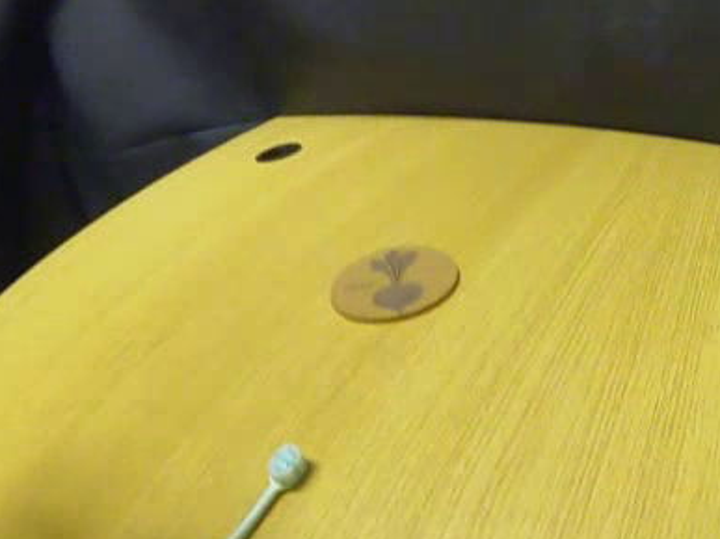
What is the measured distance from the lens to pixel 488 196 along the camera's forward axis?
487mm

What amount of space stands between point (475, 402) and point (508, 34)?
487 mm

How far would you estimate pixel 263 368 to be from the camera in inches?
13.88

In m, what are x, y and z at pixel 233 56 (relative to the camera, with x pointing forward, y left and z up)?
(0.691, 0.190, 0.290)

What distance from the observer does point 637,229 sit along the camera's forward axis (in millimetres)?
395

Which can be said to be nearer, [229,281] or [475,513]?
[475,513]

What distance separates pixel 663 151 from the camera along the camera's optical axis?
52.5 centimetres

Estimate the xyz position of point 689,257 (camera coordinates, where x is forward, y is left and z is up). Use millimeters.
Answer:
(349, -214, 13)

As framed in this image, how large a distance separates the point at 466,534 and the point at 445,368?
0.366 feet

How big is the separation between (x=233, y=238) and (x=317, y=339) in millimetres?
196

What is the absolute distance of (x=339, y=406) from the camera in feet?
1.009

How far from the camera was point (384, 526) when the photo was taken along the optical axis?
234 millimetres

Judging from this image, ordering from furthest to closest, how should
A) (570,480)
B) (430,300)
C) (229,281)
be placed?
1. (229,281)
2. (430,300)
3. (570,480)

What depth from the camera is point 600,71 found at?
0.564 m

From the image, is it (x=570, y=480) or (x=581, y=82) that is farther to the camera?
(x=581, y=82)

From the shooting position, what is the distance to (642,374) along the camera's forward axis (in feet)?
0.876

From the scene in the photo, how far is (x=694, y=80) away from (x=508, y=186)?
0.790ft

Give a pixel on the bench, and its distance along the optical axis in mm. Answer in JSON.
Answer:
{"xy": [575, 426], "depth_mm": 250}
